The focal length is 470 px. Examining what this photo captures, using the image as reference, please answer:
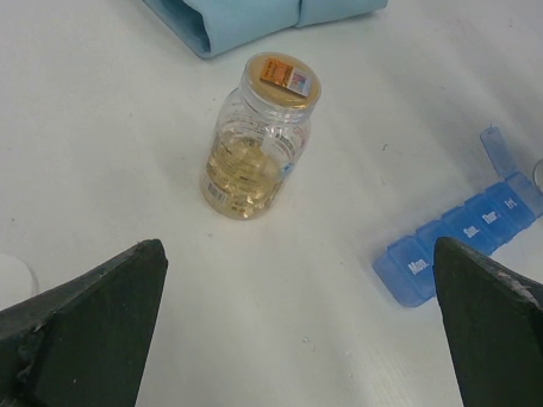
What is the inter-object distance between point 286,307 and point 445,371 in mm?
103

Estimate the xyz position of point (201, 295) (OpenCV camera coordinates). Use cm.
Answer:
(-3.7, 4.9, 25.4)

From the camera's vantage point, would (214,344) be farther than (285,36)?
No

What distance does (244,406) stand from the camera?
0.229 m

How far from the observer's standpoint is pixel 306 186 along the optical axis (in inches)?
12.54

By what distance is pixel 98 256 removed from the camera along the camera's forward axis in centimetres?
25.1

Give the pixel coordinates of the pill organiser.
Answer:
(465, 231)

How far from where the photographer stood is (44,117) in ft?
0.951

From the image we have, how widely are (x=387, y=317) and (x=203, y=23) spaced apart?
10.26 inches

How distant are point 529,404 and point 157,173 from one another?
243 millimetres

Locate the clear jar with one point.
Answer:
[260, 136]

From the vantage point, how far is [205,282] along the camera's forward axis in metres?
0.259

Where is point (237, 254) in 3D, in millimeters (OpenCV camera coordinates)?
(-19, 29, 275)

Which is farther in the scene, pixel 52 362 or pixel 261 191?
pixel 261 191

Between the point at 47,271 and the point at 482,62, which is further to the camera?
the point at 482,62

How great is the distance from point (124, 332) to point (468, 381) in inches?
3.45

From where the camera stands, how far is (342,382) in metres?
0.248

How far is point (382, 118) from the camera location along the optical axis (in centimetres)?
38.4

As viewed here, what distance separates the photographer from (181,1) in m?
0.374
